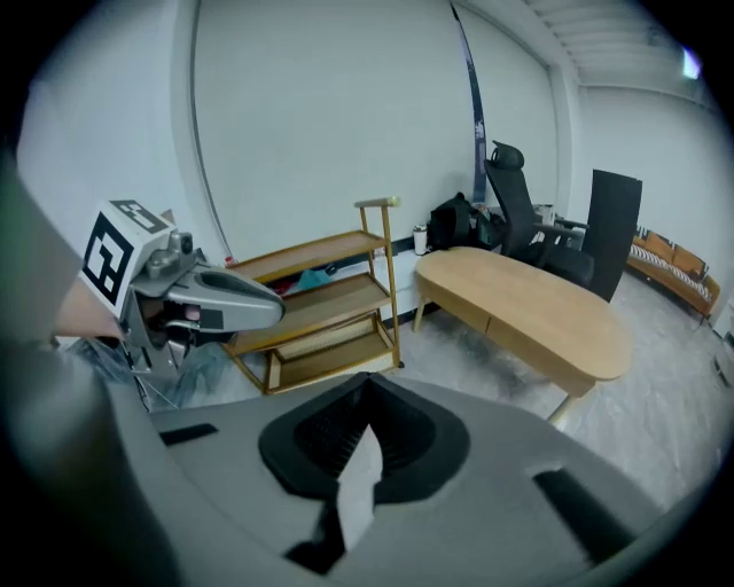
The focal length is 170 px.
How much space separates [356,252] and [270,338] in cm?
43.3

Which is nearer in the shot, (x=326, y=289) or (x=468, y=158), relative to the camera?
(x=326, y=289)

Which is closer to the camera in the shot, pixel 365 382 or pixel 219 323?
pixel 365 382

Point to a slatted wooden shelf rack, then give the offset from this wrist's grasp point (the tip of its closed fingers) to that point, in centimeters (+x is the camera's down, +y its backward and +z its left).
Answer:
[321,299], offset (-0.5, -63.9, 20.6)

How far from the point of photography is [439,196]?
107.8cm

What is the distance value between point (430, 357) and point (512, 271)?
0.627 m

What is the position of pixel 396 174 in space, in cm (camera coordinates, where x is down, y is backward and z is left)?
(-67.9, -90.6, -15.7)

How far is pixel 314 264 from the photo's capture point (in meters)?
0.491

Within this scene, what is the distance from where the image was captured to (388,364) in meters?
0.818

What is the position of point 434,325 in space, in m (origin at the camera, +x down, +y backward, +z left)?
(0.247, -1.121, -0.440)

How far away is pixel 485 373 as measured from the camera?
2.467 feet

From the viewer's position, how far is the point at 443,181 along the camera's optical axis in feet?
3.398

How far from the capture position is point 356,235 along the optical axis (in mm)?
763

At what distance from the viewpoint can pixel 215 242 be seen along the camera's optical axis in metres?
0.649

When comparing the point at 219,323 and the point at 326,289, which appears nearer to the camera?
the point at 219,323

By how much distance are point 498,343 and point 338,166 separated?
1.087 meters

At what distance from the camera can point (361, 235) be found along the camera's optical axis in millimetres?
743

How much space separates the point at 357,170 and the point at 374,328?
36.77 inches
